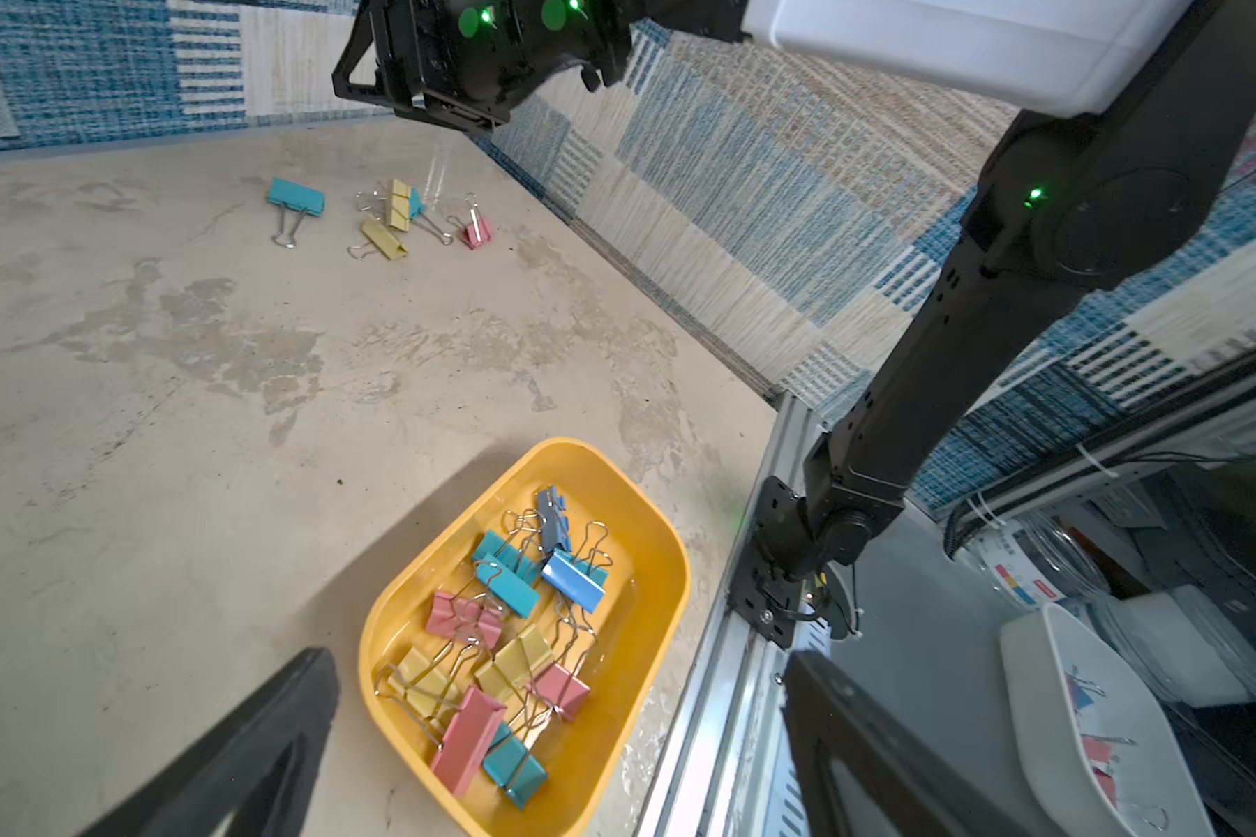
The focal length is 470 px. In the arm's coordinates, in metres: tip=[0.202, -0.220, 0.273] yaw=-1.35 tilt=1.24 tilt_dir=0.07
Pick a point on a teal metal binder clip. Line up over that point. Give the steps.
Teal metal binder clip: pixel (513, 768)
Where the gripper would land: (385, 797)
Gap right in the picture ≈ 0.072 m
Gap up in the picture ≈ 0.014 m
Picture right, in the arm's axes = (cos(yaw), sin(yaw)) = (cos(-1.35), sin(-1.35)) = (0.219, -0.976)
Picture up, in the arm's axes = (-sin(yaw), cos(yaw)) = (0.976, 0.219)
Move = gap right * picture right + gap up * picture up = 0.072 * (0.219, -0.976) + 0.014 * (0.976, 0.219) = (0.029, -0.067) m
New position = tip + move = (0.202, -0.220) + (0.029, -0.067) = (0.231, -0.287) m
Length of the move = sqrt(0.029^2 + (-0.067)^2) = 0.073 m
Already lined up (within 0.02 m)? 0.073 >= 0.02, so no
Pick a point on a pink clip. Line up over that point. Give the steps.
Pink clip: pixel (453, 614)
Where the gripper would land: (385, 797)
Gap right in the picture ≈ 0.021 m
Gap up in the picture ≈ 0.094 m
Picture right, in the arm's axes = (cos(yaw), sin(yaw)) = (cos(-1.35), sin(-1.35)) = (0.219, -0.976)
Picture up, in the arm's axes = (-sin(yaw), cos(yaw)) = (0.976, 0.219)
Move = gap right * picture right + gap up * picture up = 0.021 * (0.219, -0.976) + 0.094 * (0.976, 0.219) = (0.096, 0.000) m
New position = tip + move = (0.202, -0.220) + (0.096, 0.000) = (0.298, -0.220) m
Length of the move = sqrt(0.096^2 + 0.000^2) = 0.096 m
Already lined up (within 0.02 m)? 0.096 >= 0.02, so no
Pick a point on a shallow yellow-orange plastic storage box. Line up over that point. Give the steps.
Shallow yellow-orange plastic storage box: pixel (635, 620)
Where the gripper would land: (385, 797)
Gap right in the picture ≈ 0.166 m
Gap up in the picture ≈ 0.109 m
Picture right, in the arm's axes = (cos(yaw), sin(yaw)) = (cos(-1.35), sin(-1.35)) = (0.219, -0.976)
Picture up, in the arm's axes = (-sin(yaw), cos(yaw)) = (0.976, 0.219)
Move = gap right * picture right + gap up * picture up = 0.166 * (0.219, -0.976) + 0.109 * (0.976, 0.219) = (0.143, -0.138) m
New position = tip + move = (0.202, -0.220) + (0.143, -0.138) = (0.345, -0.358) m
Length of the move = sqrt(0.143^2 + (-0.138)^2) = 0.199 m
Already lined up (within 0.02 m)? 0.199 >= 0.02, so no
